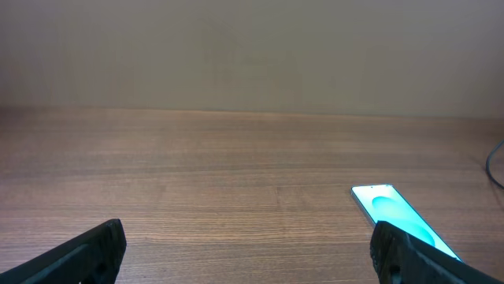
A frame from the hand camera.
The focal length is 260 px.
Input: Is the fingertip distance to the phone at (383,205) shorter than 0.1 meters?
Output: no
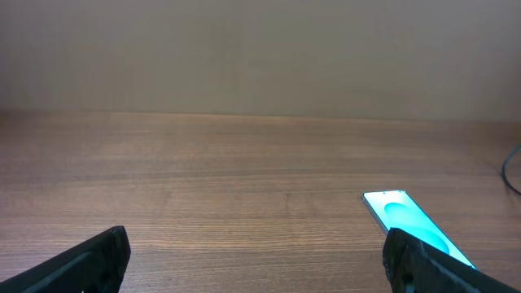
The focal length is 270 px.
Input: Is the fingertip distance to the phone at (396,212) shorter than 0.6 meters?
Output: yes
